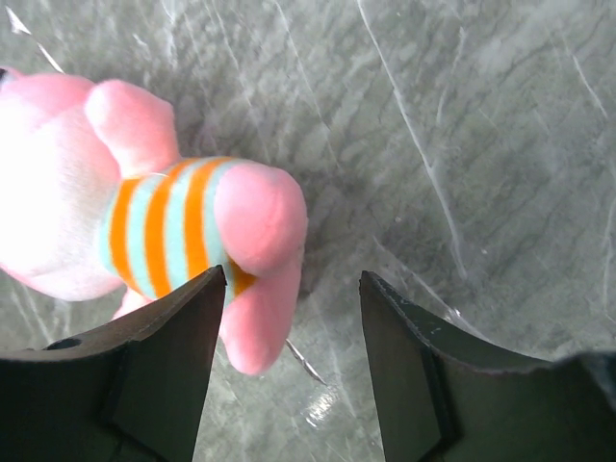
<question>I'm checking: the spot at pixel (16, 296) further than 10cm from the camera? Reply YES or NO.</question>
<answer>YES</answer>
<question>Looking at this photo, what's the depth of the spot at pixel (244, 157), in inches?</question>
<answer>8.4</answer>
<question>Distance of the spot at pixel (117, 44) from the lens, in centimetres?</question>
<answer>23.2</answer>
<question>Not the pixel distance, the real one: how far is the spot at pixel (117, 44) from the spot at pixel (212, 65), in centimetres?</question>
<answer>6.9</answer>
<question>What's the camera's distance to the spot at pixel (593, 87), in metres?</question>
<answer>0.165</answer>
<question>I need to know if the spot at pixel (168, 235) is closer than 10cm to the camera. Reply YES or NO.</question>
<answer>NO</answer>
